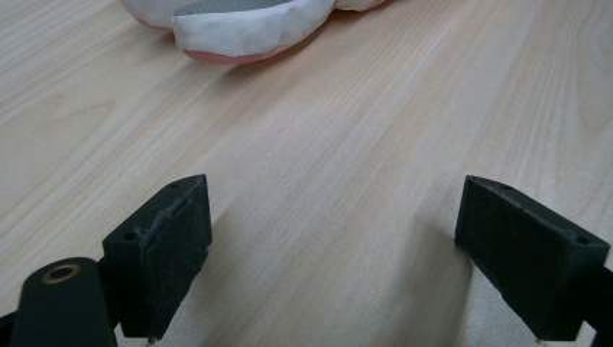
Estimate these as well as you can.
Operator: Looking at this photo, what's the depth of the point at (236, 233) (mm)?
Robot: 103 millimetres
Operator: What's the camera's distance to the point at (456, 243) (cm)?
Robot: 10.1 centimetres
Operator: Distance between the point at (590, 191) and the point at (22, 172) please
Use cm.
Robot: 20.5 centimetres
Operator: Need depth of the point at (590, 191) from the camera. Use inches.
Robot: 4.4 inches
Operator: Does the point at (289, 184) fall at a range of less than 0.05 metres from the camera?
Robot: no
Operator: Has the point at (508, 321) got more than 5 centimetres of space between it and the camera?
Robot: yes
